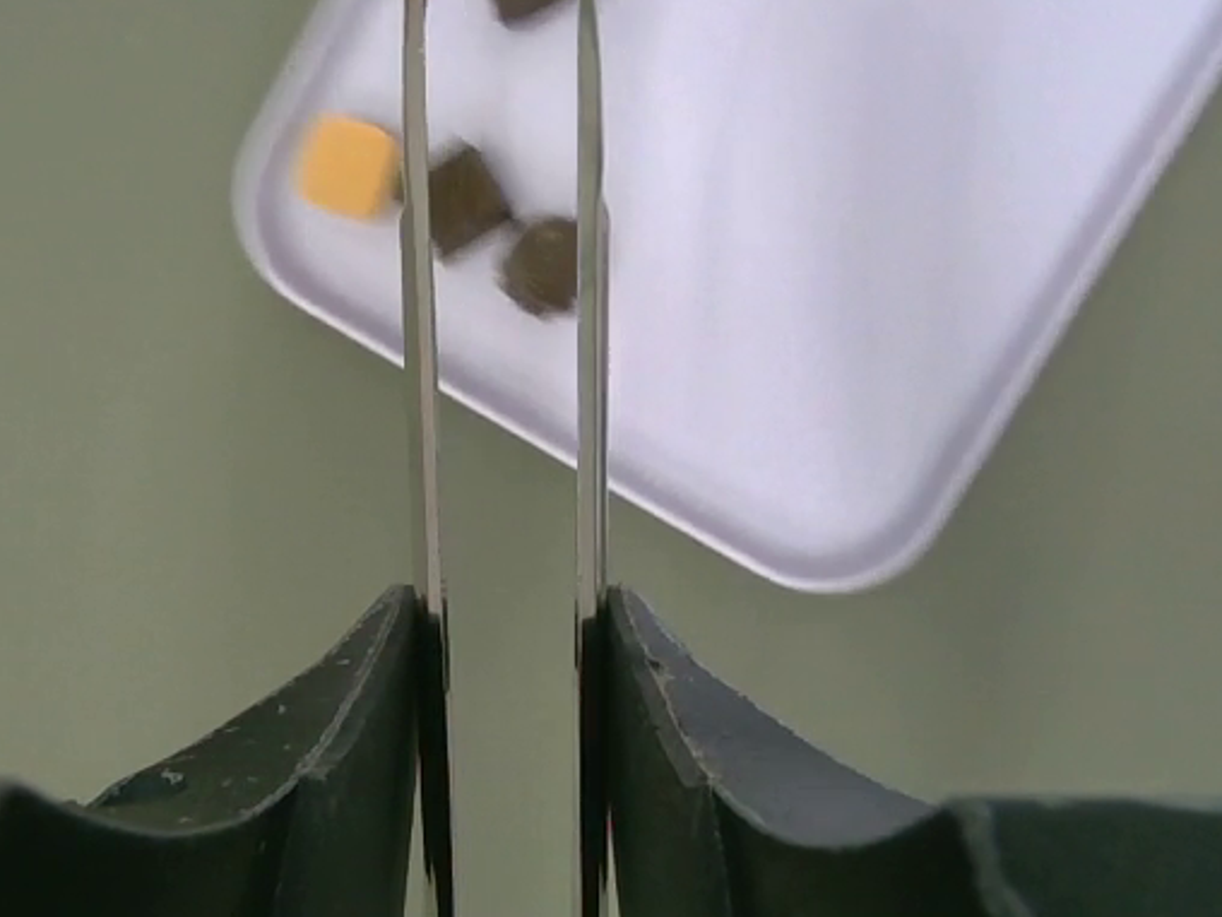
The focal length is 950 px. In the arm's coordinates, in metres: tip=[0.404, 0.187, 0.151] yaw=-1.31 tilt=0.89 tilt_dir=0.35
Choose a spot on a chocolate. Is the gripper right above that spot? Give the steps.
Chocolate: at (542, 263)
Spot straight below the gripper: (569, 549)
Offset right in the image ~ -0.007 m
Offset up in the image ~ 0.081 m
Image right, in the arm's axes = (cos(yaw), sin(yaw)) = (cos(-1.31), sin(-1.31)) = (0.258, -0.966)
Image up, in the arm's axes = (-sin(yaw), cos(yaw)) = (0.966, 0.258)
Move = offset right * image right + offset up * image up = -0.007 * (0.258, -0.966) + 0.081 * (0.966, 0.258) = (0.076, 0.028) m
New position = tip + move = (0.404, 0.187) + (0.076, 0.028) = (0.480, 0.215) m
Length of the move = sqrt(0.076**2 + 0.028**2) = 0.081 m
Lined up (within 0.02 m)? 0.081 >= 0.02, so no
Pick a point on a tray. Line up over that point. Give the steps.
Tray: at (900, 109)
Spot straight below the gripper: (569, 549)
Offset right in the image ~ 0.092 m
Offset up in the image ~ 0.125 m
Image right, in the arm's axes = (cos(yaw), sin(yaw)) = (cos(-1.31), sin(-1.31)) = (0.258, -0.966)
Image up, in the arm's axes = (-sin(yaw), cos(yaw)) = (0.966, 0.258)
Move = offset right * image right + offset up * image up = 0.092 * (0.258, -0.966) + 0.125 * (0.966, 0.258) = (0.144, -0.057) m
New position = tip + move = (0.404, 0.187) + (0.144, -0.057) = (0.548, 0.130) m
Length of the move = sqrt(0.144**2 + (-0.057)**2) = 0.155 m
Lined up to begin with (within 0.02 m)? 0.155 >= 0.02, so no
